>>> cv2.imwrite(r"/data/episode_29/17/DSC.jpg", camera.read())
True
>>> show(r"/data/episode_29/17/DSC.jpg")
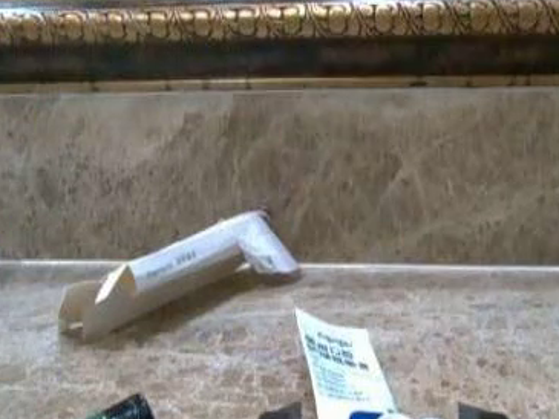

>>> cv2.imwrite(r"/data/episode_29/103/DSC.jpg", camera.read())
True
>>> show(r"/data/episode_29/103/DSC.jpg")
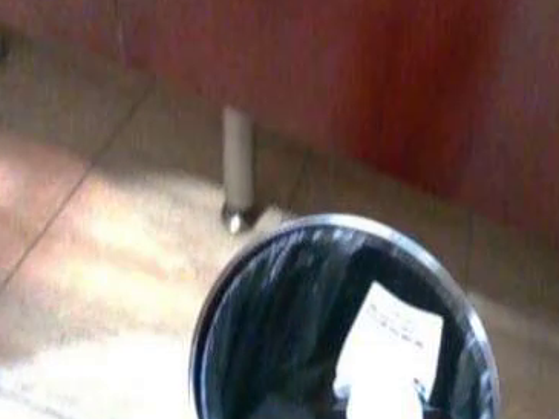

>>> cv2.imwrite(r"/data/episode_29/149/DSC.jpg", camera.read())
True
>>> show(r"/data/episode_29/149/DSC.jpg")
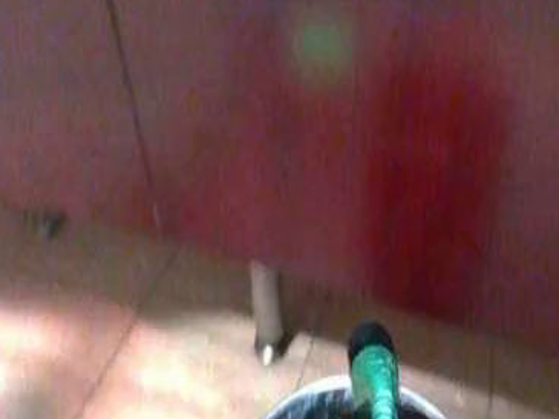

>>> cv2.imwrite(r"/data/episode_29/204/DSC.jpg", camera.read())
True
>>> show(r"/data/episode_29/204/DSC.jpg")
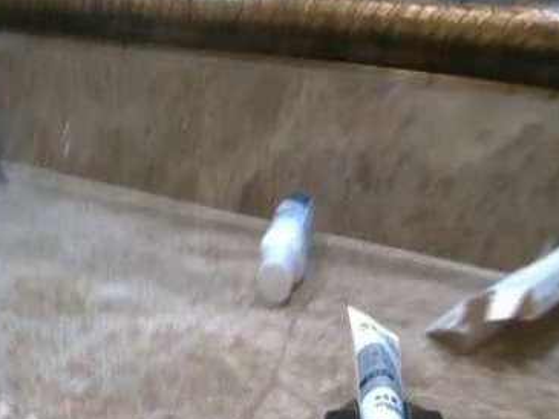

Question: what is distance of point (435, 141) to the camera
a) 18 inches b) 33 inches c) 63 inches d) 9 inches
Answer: a) 18 inches

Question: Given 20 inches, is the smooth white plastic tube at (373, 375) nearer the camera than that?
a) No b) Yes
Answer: b) Yes

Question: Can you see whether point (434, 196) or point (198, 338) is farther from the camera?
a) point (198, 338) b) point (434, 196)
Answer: b) point (434, 196)

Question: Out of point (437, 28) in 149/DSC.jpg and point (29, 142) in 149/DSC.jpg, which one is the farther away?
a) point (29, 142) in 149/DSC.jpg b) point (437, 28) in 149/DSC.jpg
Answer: a) point (29, 142) in 149/DSC.jpg

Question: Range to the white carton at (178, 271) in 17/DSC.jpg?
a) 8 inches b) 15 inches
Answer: b) 15 inches

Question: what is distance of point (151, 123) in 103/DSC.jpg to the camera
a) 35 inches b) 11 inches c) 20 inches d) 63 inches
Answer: a) 35 inches

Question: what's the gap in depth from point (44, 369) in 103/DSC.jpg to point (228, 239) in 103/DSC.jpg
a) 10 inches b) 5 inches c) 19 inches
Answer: b) 5 inches

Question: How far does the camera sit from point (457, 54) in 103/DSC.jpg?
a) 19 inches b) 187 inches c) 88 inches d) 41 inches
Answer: a) 19 inches

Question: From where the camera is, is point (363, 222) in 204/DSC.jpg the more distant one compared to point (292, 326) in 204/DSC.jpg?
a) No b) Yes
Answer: b) Yes

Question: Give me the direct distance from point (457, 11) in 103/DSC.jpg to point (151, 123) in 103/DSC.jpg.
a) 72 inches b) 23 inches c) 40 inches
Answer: b) 23 inches

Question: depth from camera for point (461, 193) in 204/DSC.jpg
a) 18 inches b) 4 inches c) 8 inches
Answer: a) 18 inches

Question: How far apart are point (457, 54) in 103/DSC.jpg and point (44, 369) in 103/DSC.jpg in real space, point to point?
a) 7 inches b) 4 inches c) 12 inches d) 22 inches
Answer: d) 22 inches

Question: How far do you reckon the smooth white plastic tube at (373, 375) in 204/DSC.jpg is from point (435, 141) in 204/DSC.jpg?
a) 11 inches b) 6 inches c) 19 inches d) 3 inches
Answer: a) 11 inches

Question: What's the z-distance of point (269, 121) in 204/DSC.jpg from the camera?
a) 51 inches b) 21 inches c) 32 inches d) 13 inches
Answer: b) 21 inches

